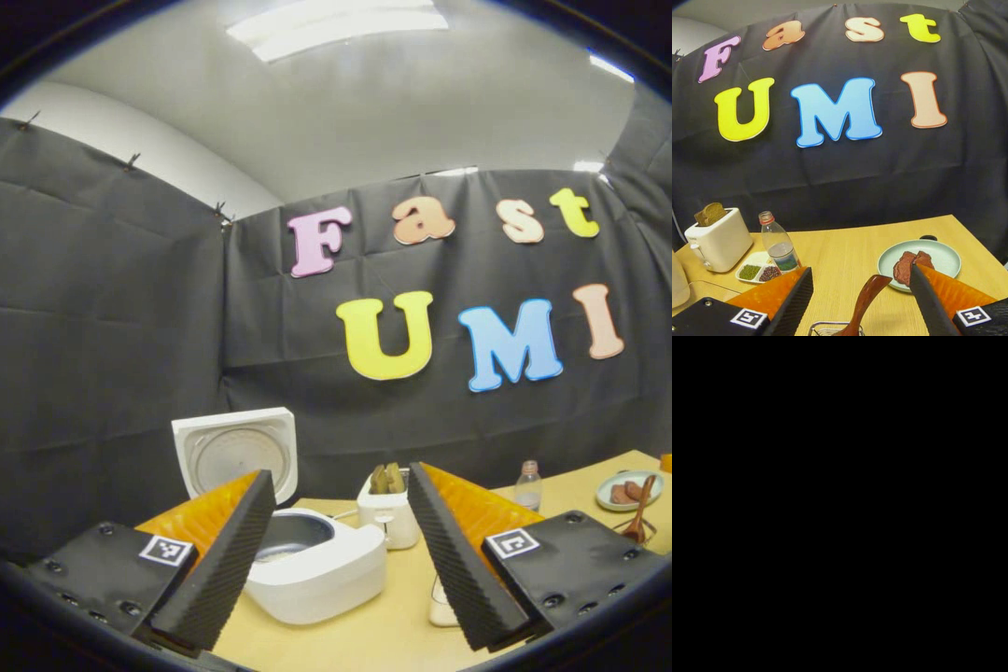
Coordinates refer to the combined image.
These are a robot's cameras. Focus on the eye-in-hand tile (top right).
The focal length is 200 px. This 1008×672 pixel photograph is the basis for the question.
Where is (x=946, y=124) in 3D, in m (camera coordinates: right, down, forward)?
(0.425, -0.210, 0.692)

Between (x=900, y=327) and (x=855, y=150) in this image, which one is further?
(x=855, y=150)

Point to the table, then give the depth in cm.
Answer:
[847, 256], 49.2 cm

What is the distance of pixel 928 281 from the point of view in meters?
0.101

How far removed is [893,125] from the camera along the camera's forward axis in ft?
2.392

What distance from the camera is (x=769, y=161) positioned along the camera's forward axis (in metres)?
0.807

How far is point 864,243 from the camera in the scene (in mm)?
548

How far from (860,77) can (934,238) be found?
73.2 centimetres

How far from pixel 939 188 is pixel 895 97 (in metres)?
0.453

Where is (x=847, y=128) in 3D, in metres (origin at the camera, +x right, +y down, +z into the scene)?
(0.026, -0.176, 0.756)

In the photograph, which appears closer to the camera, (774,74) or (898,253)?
(898,253)

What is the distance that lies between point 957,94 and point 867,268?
0.818m

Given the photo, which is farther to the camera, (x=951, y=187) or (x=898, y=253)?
(x=951, y=187)

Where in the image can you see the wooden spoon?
(852, 323)

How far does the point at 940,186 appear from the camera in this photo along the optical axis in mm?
710

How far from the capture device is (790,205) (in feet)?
2.665

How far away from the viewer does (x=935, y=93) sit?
0.693 metres

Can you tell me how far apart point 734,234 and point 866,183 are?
0.533 m

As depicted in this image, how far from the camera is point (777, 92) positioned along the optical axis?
2.555 feet

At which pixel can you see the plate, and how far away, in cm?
(941,256), 37.5 cm
